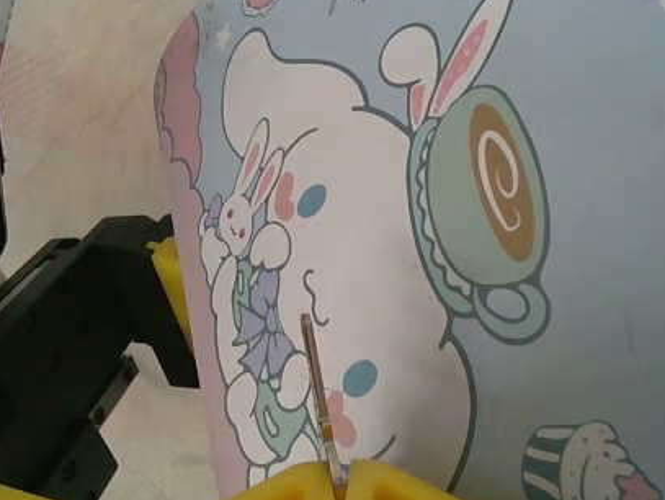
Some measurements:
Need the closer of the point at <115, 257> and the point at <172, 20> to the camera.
The point at <115, 257> is in front.

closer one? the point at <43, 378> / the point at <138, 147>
That's the point at <43, 378>.

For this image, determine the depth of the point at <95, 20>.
About 41.6 cm from the camera.

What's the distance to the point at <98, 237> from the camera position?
Approximately 20.9 cm.

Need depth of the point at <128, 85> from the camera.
The point at <128, 85> sits about 36.6 cm away.

